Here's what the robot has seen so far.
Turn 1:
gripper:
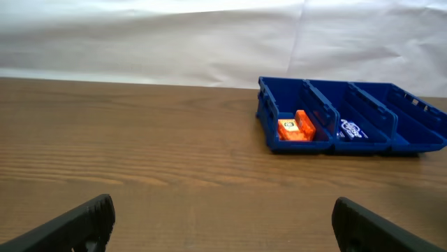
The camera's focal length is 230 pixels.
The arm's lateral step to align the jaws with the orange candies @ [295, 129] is 0.116 m right.
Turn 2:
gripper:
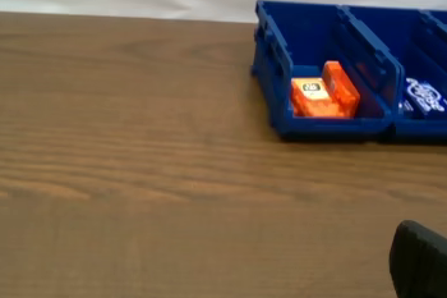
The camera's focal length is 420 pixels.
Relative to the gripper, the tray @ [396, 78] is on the right.
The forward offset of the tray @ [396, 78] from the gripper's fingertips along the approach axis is 0.263 m.
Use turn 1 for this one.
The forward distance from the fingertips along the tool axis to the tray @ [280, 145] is 0.247 m.
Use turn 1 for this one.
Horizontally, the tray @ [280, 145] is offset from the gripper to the right.
